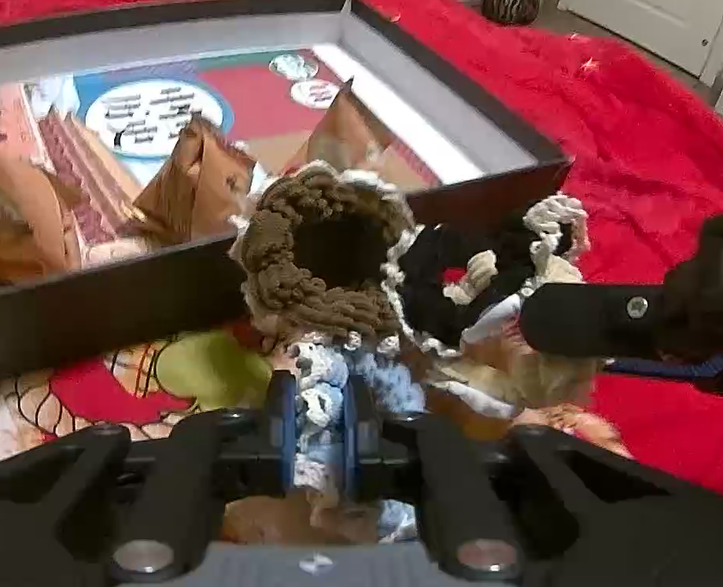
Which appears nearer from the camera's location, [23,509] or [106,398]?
[23,509]

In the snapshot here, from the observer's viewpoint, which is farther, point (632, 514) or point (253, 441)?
point (253, 441)

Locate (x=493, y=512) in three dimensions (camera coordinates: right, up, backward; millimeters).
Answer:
(18, -29, -73)

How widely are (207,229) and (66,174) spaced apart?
0.094 meters

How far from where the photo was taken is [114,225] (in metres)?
0.223

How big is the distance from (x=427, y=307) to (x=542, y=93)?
0.313 meters

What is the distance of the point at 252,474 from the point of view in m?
0.094

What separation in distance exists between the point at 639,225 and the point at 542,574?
0.910ft

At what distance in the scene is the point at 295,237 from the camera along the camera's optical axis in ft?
0.546

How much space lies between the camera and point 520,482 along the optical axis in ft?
0.288

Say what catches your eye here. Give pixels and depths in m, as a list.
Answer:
- blue scrunchie [326,392]: 0.138 m
- black scrunchie [451,272]: 0.175 m
- black box [25,313]: 0.155 m
- brown scrunchie [318,250]: 0.171 m

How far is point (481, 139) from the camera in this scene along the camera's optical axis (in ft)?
1.016

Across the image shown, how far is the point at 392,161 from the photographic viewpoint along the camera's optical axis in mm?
288

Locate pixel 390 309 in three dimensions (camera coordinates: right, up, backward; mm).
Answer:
(8, -4, -161)

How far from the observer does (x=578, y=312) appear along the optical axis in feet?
0.458

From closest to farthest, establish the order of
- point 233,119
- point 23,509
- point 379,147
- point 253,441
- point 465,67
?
point 23,509
point 253,441
point 379,147
point 233,119
point 465,67

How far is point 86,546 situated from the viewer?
0.225ft

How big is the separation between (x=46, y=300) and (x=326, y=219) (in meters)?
0.088
